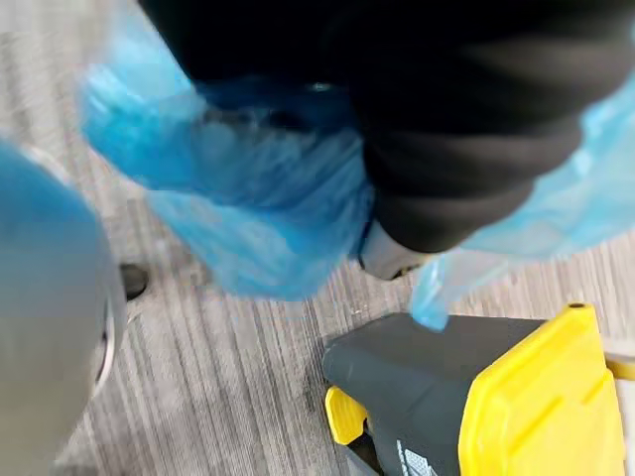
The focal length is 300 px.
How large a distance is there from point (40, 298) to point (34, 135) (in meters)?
0.559

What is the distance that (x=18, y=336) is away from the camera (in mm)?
94

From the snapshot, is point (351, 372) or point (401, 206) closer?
point (401, 206)

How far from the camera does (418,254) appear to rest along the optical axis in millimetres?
78

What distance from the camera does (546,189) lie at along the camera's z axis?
85mm

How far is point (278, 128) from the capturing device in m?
0.080

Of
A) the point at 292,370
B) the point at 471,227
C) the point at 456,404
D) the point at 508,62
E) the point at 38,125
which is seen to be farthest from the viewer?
the point at 292,370

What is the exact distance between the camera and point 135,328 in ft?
1.635

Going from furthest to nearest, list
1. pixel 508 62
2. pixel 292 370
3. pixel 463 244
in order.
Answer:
pixel 292 370
pixel 463 244
pixel 508 62

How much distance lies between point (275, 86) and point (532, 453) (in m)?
0.396

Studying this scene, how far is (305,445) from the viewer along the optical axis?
620 mm

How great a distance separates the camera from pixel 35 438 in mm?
120

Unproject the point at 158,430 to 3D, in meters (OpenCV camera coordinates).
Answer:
(-0.286, 0.313, 0.504)

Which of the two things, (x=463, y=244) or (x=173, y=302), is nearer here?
(x=463, y=244)

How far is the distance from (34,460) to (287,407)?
545 mm

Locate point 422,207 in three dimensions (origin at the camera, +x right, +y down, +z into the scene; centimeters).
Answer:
(2.0, -0.8, 6.3)

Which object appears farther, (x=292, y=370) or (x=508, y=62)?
(x=292, y=370)

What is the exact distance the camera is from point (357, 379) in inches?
21.26

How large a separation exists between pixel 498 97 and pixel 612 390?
0.557m

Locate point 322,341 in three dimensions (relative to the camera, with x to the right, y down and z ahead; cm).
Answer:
(-0.8, 21.2, 66.1)

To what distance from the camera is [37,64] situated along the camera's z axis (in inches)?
18.27

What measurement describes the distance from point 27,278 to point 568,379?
47.5 cm
